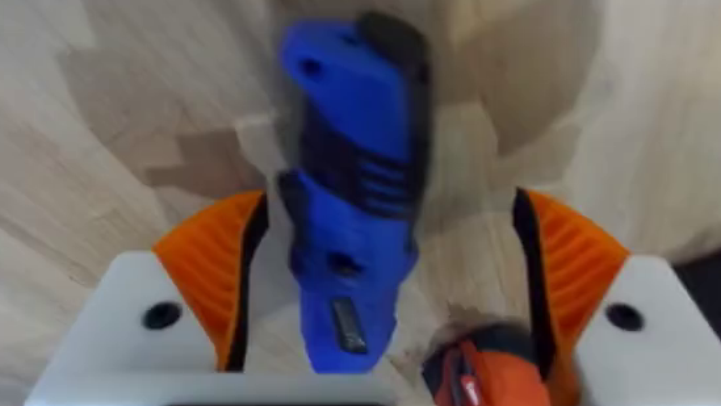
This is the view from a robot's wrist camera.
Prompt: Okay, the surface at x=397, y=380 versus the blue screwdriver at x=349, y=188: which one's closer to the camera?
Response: the blue screwdriver at x=349, y=188

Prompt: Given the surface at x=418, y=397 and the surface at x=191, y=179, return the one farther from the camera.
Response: the surface at x=418, y=397

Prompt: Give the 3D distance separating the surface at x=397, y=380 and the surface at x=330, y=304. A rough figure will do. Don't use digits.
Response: twenty centimetres

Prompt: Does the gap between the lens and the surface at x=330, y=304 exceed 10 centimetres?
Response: yes

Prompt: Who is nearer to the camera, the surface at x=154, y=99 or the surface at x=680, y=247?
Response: the surface at x=154, y=99

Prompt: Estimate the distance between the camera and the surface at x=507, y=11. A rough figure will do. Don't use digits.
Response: sixteen centimetres

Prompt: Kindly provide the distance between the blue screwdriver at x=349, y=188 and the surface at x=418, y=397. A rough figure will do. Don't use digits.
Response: twenty-nine centimetres

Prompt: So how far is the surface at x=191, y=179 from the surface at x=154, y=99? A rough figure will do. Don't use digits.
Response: four centimetres

